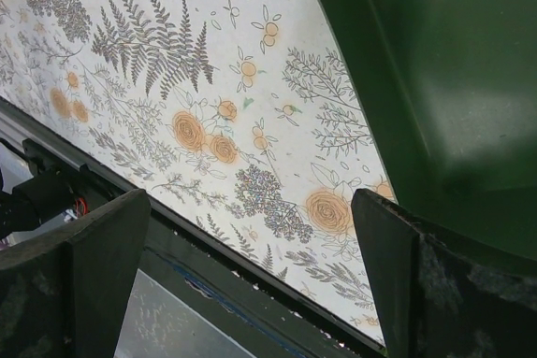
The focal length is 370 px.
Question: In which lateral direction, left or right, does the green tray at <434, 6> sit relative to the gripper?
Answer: right

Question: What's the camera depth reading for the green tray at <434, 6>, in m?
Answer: 0.192

